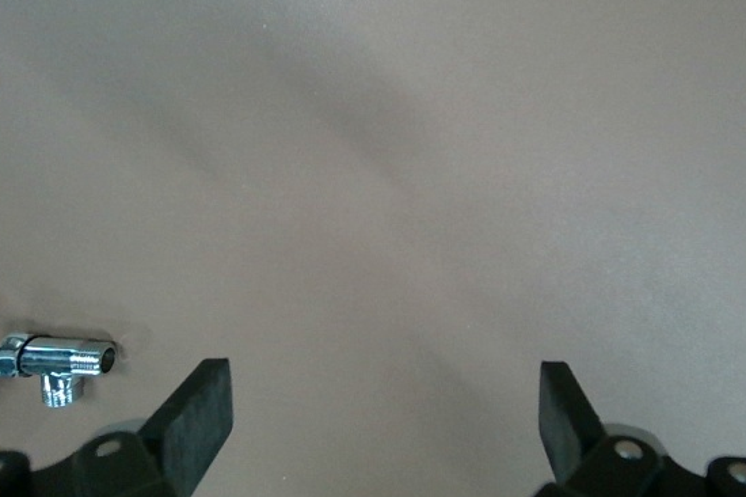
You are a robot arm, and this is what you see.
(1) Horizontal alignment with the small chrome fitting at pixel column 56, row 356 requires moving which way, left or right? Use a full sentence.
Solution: To bring the tool in line with the small chrome fitting at pixel column 56, row 356, nudge it left.
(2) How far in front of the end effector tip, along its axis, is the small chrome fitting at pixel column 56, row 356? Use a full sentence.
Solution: The fingertips would draw level with the small chrome fitting at pixel column 56, row 356 after a forward move of 12.5 cm.
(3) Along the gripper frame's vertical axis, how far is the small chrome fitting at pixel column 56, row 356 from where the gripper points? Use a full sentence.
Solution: For the arm to point straight at the small chrome fitting at pixel column 56, row 356, its up/down shift in the gripper frame is 4.1 cm down.
